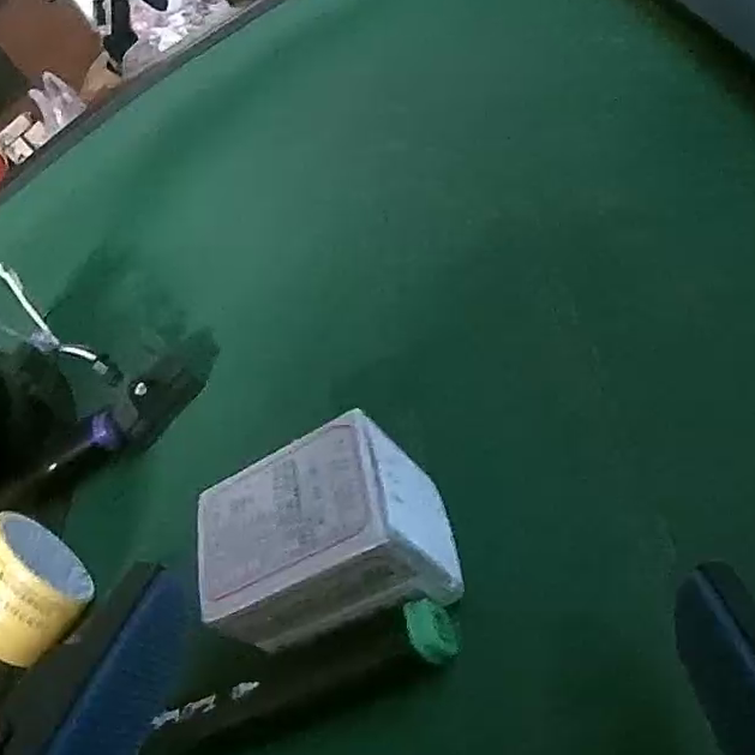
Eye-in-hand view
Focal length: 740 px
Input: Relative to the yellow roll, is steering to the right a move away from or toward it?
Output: away from
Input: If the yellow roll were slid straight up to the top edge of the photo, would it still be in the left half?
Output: yes
